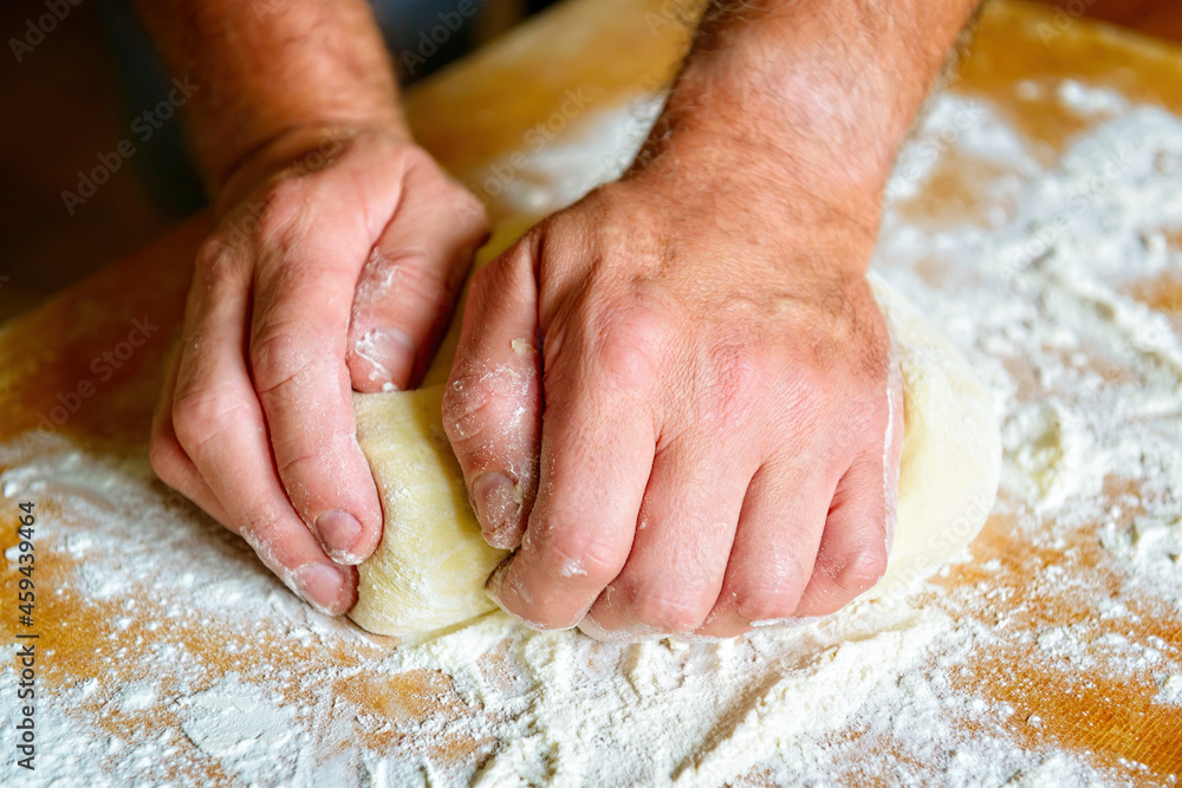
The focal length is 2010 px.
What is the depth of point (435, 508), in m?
0.47
